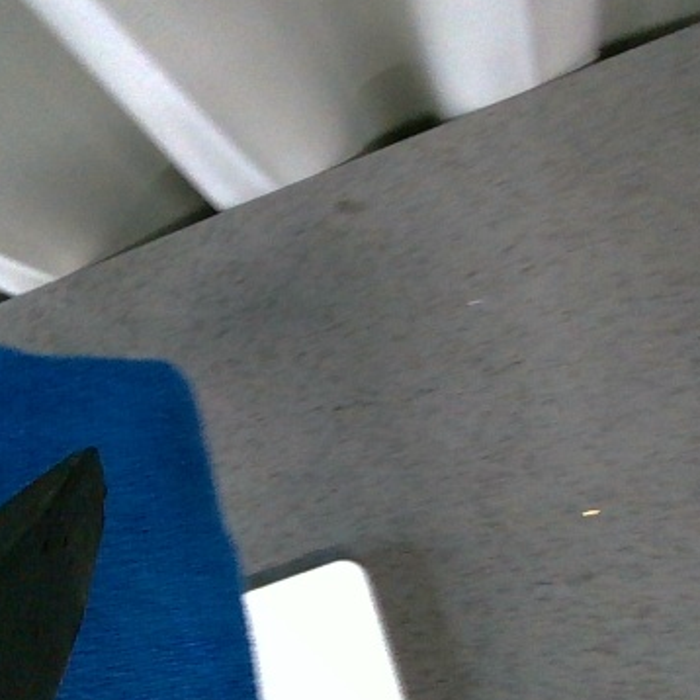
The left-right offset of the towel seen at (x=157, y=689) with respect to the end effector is 5.7 centimeters to the left.
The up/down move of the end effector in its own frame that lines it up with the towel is 12.2 centimeters down.
